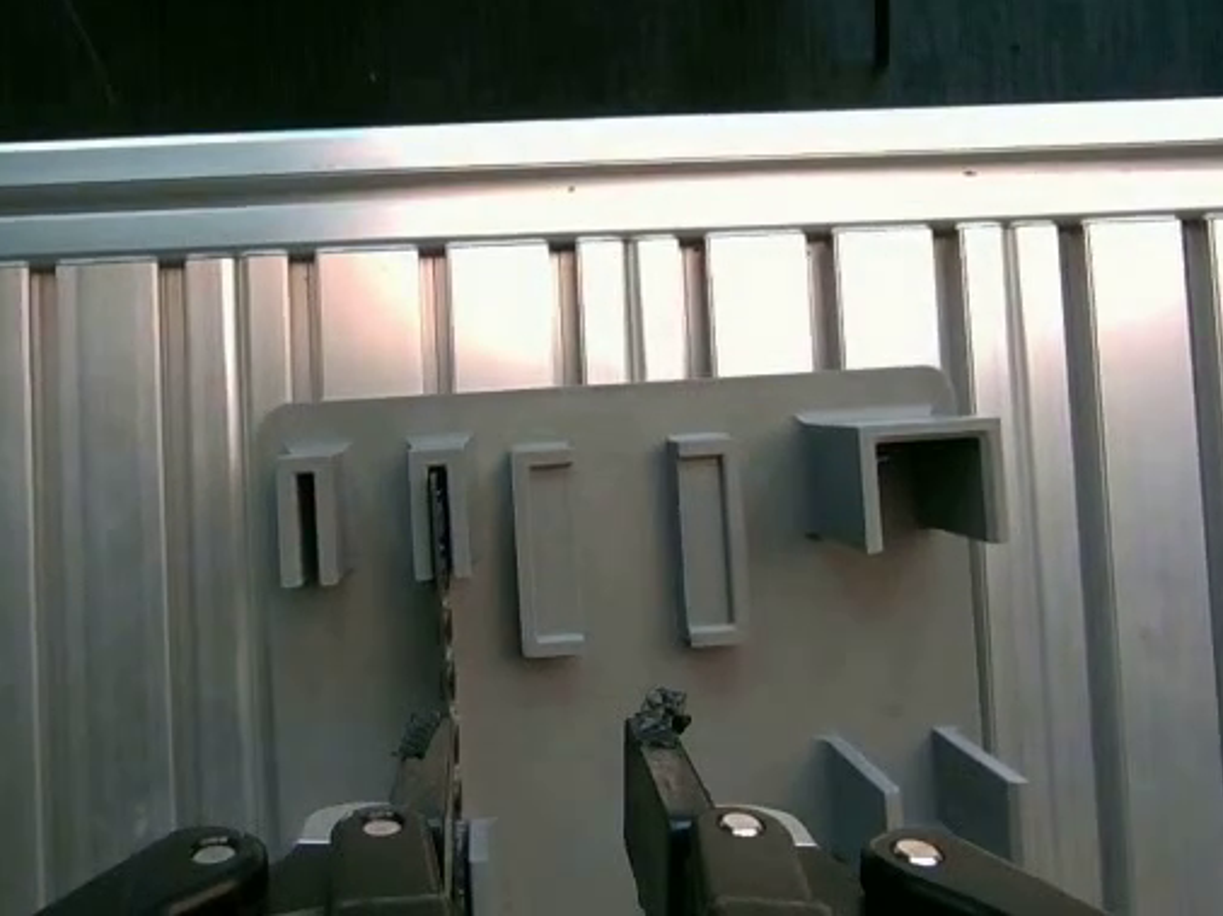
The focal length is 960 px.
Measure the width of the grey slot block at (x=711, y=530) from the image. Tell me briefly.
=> It's about 2 centimeters across.
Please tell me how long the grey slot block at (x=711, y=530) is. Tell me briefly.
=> About 6 centimeters, I think.
